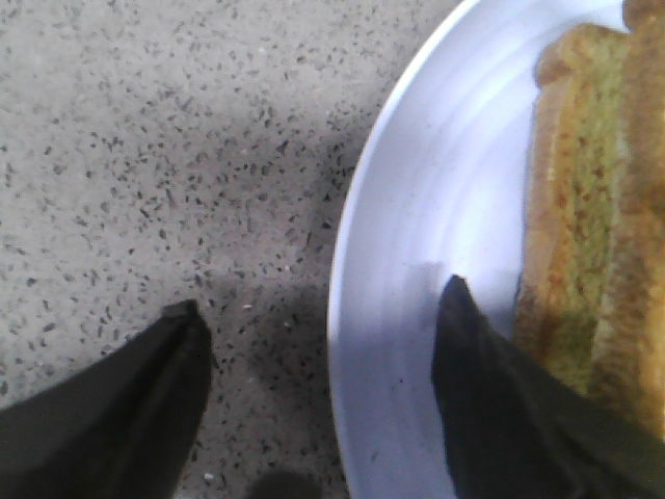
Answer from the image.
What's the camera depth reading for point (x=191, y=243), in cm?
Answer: 14.3
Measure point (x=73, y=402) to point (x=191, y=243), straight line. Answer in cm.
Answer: 7.4
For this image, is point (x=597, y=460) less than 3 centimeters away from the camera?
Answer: No.
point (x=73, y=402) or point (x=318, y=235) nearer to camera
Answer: point (x=73, y=402)
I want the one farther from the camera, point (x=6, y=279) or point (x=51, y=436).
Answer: point (x=6, y=279)
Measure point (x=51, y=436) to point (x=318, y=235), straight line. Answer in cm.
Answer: 9.1
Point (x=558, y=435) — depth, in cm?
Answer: 7.2
